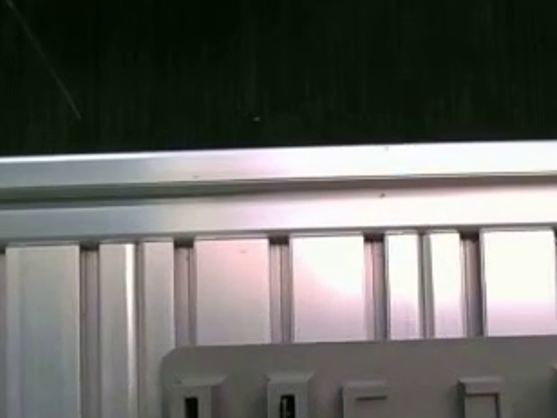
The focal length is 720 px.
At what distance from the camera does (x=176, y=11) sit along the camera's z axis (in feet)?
3.728

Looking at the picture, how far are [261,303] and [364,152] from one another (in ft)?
0.248

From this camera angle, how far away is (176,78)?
3.644 ft

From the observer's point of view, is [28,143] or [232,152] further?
[28,143]

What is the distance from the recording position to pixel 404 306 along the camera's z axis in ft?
0.957

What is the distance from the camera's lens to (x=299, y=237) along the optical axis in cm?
29.9

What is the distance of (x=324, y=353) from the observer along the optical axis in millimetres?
282

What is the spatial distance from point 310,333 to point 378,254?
0.145 feet

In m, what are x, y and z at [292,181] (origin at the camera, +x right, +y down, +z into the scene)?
(0.006, -0.011, 0.302)

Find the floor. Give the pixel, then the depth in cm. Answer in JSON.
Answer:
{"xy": [283, 8], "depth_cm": 113.0}

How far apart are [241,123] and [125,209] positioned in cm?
79.3

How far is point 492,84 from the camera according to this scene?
1.084 metres

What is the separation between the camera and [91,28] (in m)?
1.136

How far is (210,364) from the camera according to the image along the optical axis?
284mm

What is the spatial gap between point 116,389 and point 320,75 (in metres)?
0.864

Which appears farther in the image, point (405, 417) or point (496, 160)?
point (496, 160)

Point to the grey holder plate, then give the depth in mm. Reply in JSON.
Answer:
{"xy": [425, 409], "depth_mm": 276}

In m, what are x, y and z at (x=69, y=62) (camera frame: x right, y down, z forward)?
(-0.311, -0.215, 1.126)
